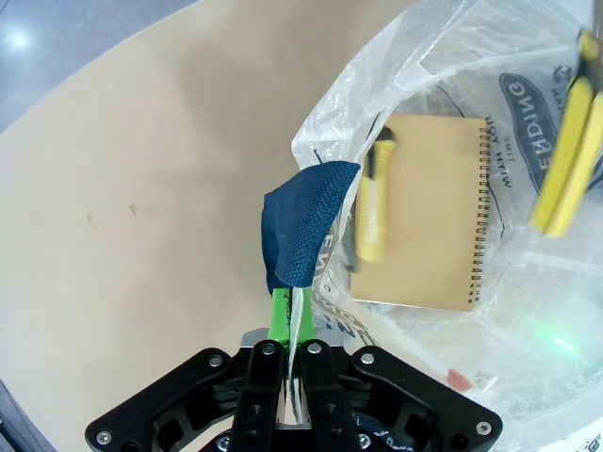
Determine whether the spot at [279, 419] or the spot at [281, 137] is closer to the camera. spot at [279, 419]
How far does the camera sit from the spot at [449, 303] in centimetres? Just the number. 23.7
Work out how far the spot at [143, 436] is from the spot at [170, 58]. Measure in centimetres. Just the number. 38.8
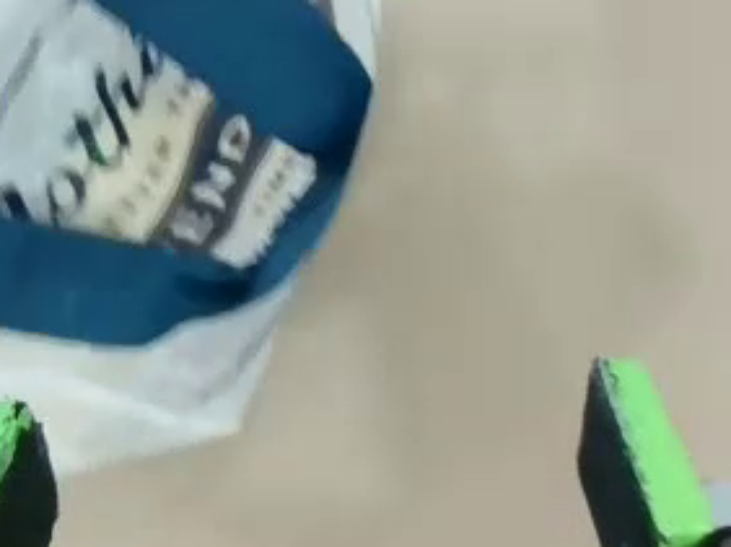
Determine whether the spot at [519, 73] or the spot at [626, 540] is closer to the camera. spot at [626, 540]
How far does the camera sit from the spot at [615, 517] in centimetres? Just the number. 12.6
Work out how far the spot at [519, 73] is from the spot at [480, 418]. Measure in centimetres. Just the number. 16.6
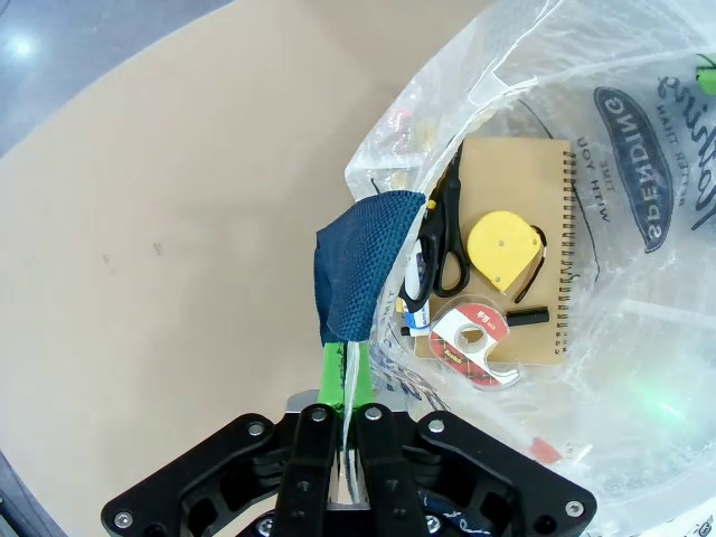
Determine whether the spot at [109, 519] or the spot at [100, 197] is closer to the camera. spot at [109, 519]
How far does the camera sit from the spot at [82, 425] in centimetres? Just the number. 35.0
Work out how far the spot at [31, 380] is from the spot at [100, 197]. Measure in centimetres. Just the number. 22.4
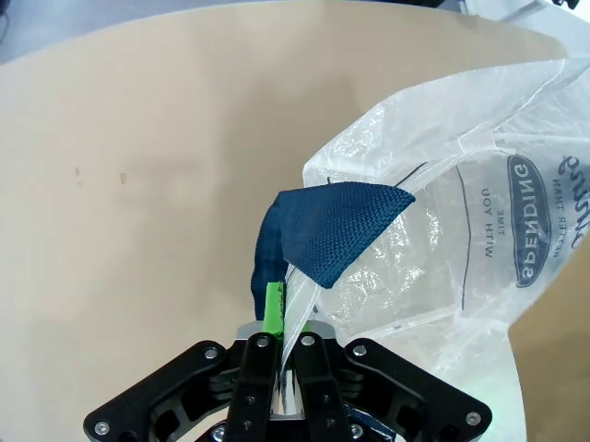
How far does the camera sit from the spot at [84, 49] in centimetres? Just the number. 29.9
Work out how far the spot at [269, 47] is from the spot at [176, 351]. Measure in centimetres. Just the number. 37.6
